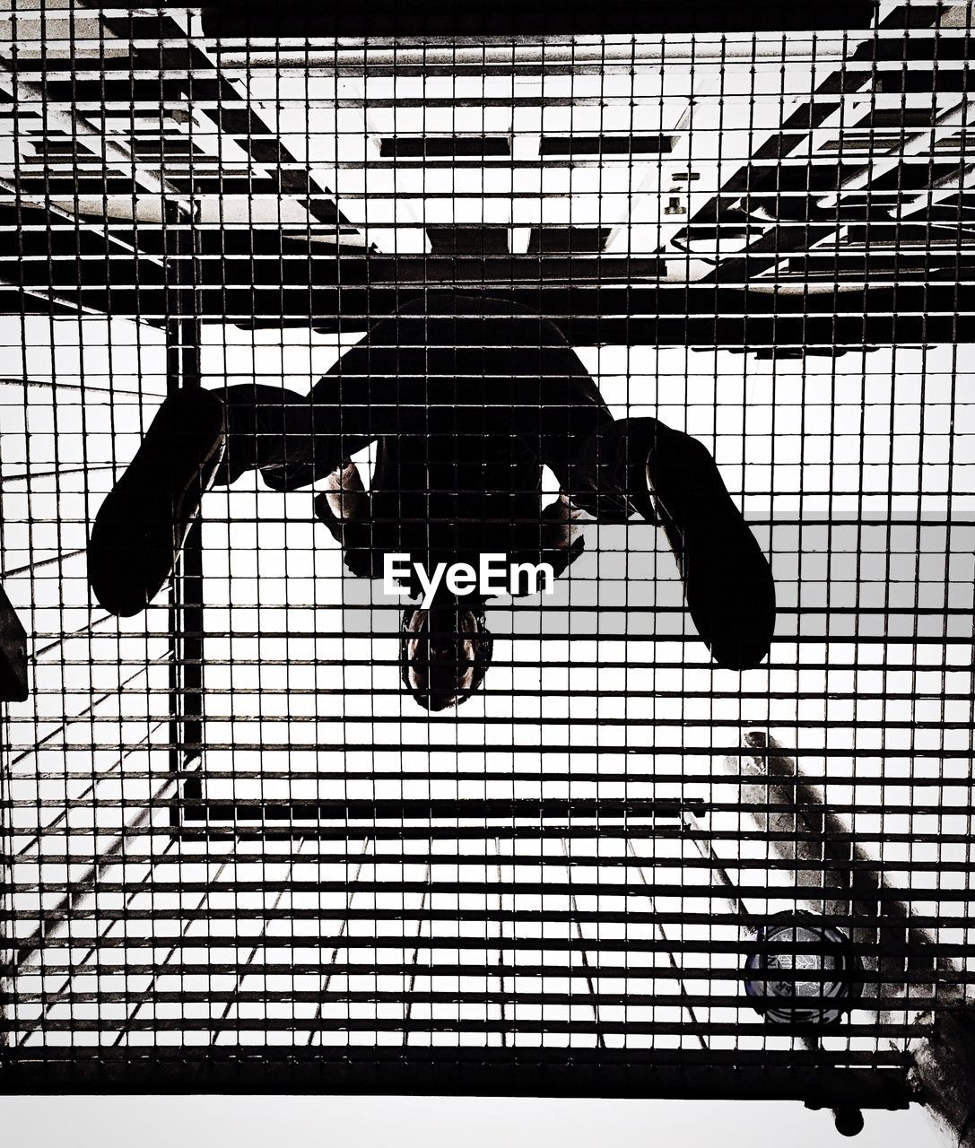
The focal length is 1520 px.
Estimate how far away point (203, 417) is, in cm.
183.6
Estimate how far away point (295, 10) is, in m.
1.585
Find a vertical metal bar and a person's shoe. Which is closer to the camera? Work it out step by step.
Vertical metal bar: pixel (193, 543), depth ≈ 252.0 cm
Person's shoe: pixel (713, 552), depth ≈ 171.8 cm
Depths: 171.8 < 252.0
Answer: person's shoe
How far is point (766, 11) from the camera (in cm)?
157.5
